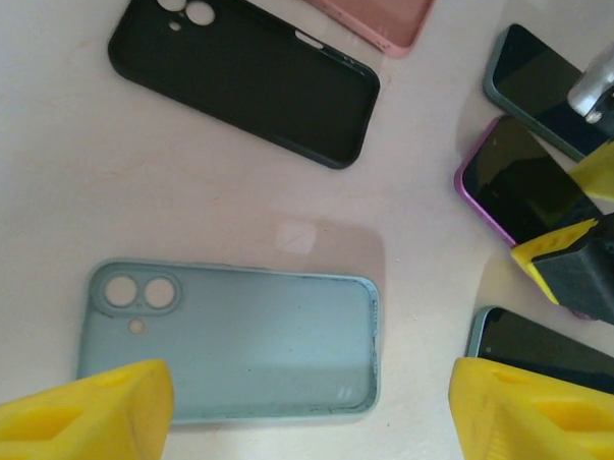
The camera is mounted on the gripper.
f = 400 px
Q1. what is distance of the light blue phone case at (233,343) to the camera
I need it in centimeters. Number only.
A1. 20.2

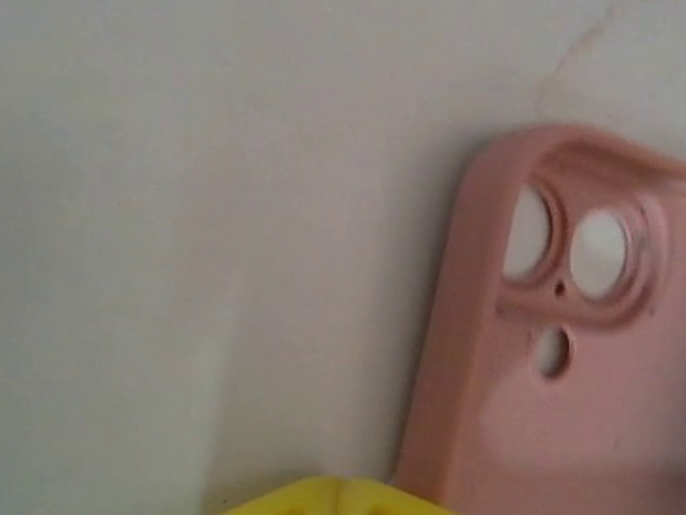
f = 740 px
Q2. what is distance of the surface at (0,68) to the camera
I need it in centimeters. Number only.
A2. 7.5

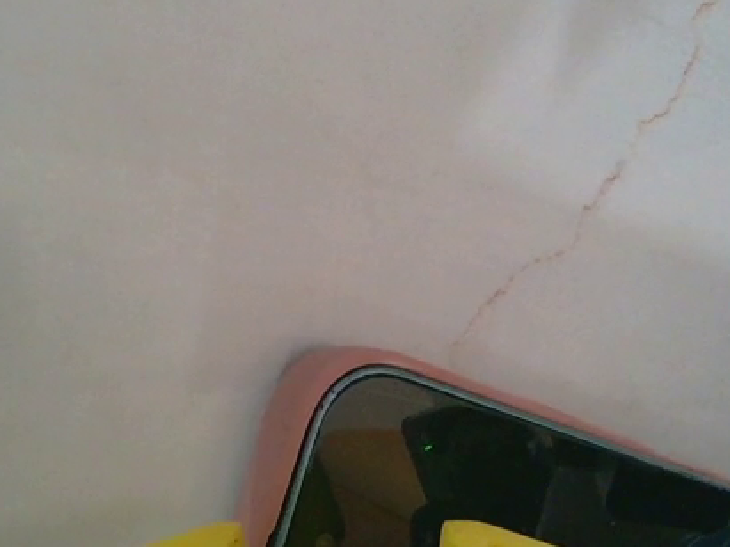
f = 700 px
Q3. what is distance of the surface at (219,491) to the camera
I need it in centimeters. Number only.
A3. 10.6

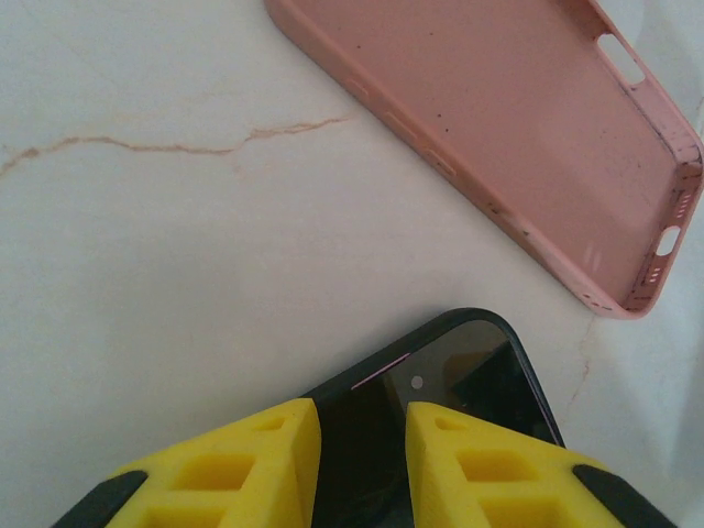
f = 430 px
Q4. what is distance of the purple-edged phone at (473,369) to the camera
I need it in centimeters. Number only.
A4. 11.0

